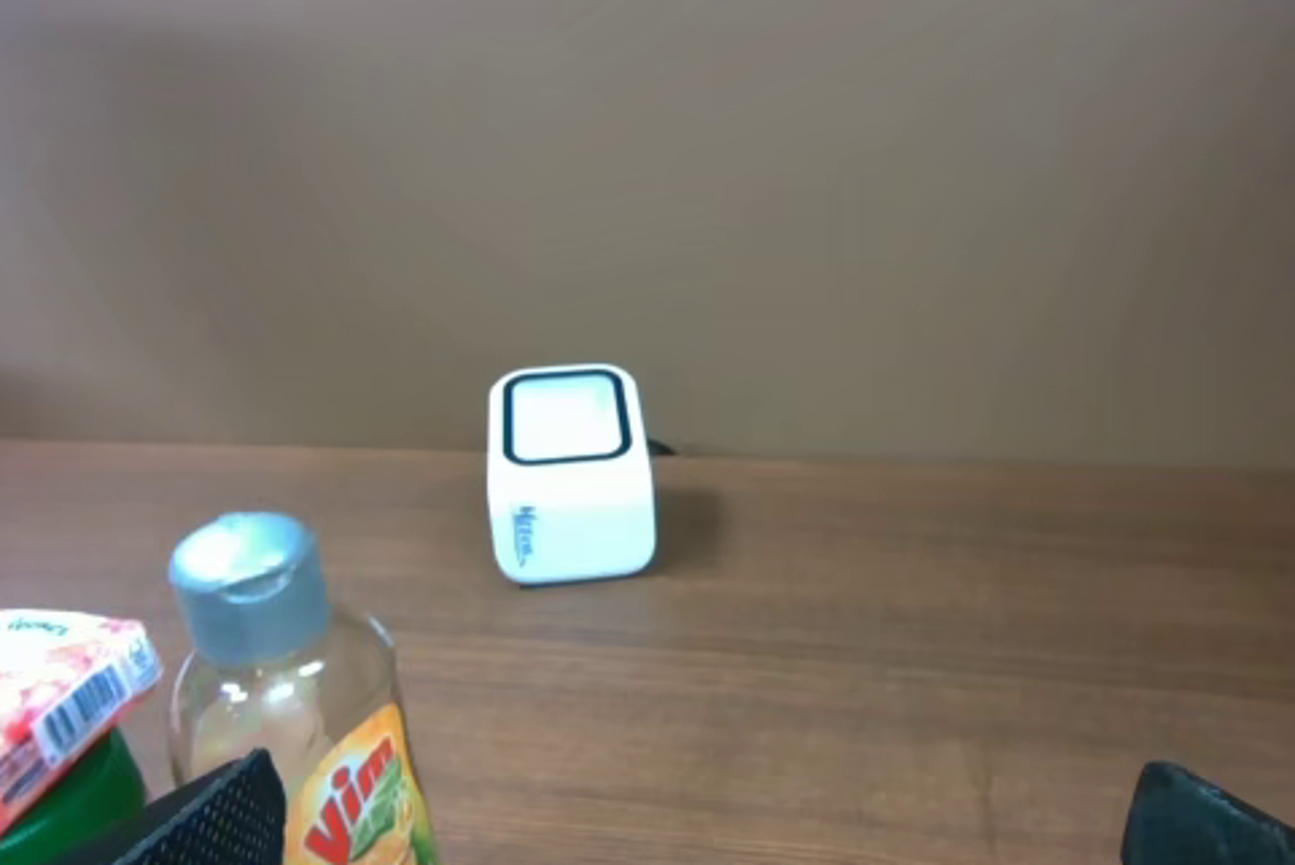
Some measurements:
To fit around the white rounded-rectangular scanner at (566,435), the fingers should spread 9 cm.
